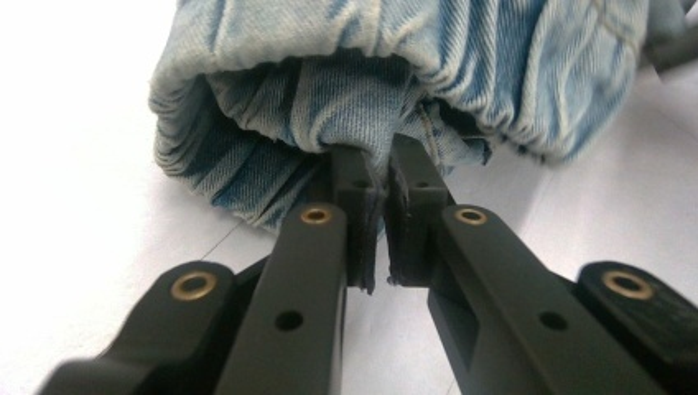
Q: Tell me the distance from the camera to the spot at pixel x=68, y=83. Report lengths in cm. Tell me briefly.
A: Close to 13.4 centimetres.
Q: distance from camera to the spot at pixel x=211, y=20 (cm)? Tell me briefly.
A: It's about 7.5 centimetres away.
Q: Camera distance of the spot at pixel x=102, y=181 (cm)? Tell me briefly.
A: Its depth is about 12.2 centimetres.
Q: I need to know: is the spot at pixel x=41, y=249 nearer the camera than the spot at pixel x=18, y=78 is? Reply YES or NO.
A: YES
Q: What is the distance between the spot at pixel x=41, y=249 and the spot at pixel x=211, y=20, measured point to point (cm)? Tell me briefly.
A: Roughly 9.0 centimetres.
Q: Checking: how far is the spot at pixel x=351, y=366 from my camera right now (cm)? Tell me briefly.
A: The spot at pixel x=351, y=366 sits about 11.7 centimetres away.
